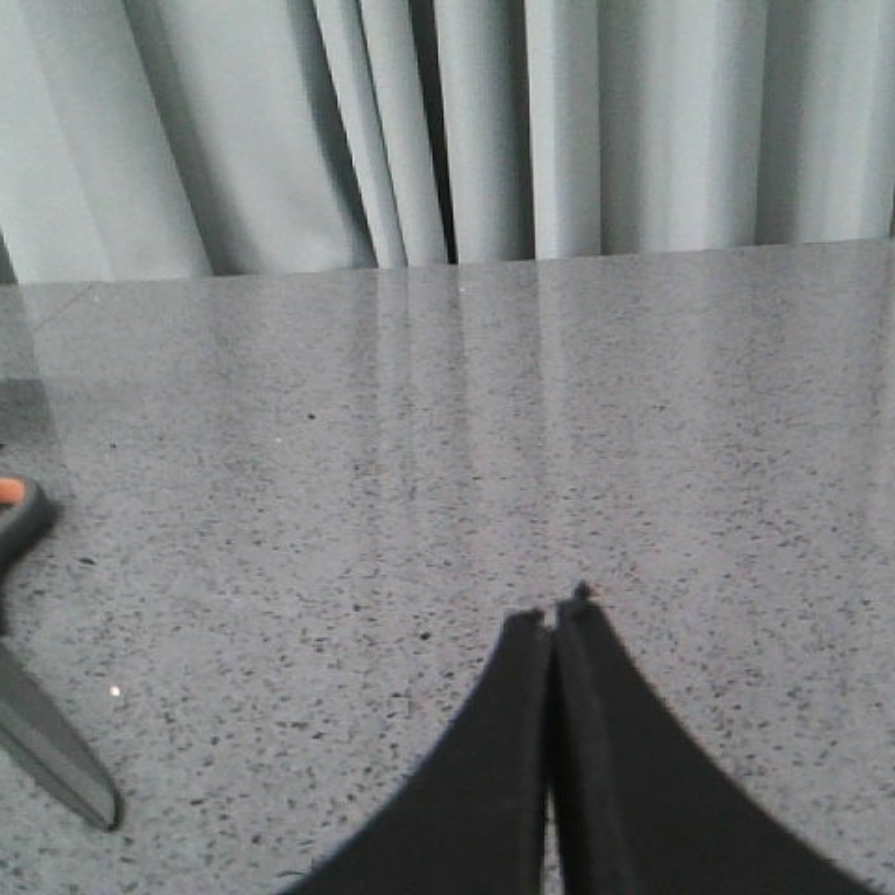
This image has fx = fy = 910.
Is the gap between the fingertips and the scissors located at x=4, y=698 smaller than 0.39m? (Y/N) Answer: Y
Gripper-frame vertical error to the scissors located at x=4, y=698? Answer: 0.080m down
